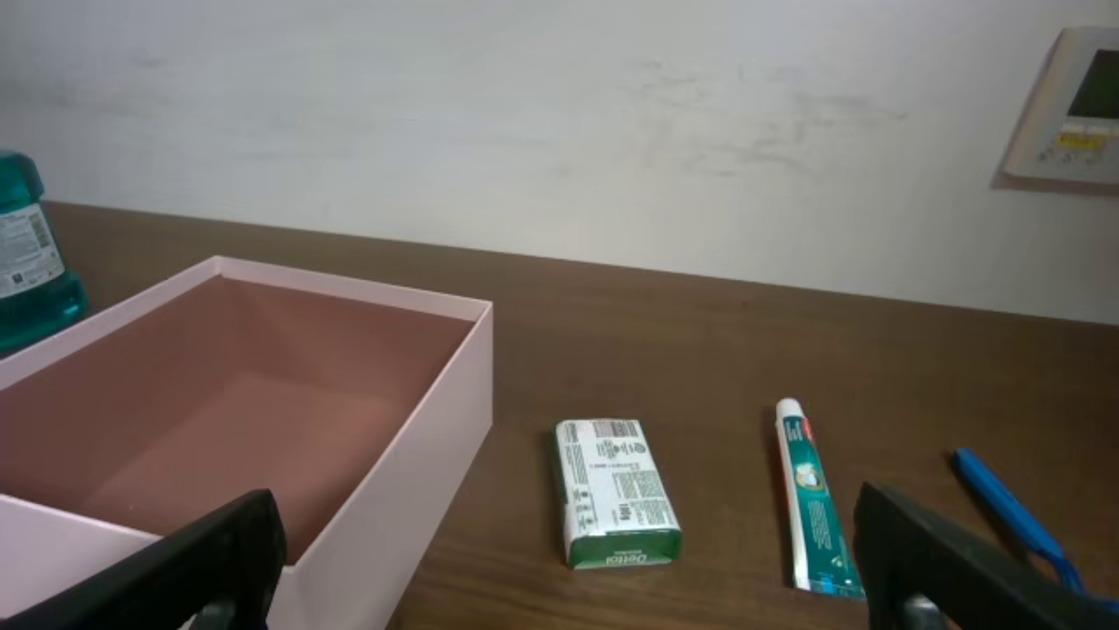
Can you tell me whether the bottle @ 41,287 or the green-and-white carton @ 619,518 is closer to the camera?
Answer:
The green-and-white carton.
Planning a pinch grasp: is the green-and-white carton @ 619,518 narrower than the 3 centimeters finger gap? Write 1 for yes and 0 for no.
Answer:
0
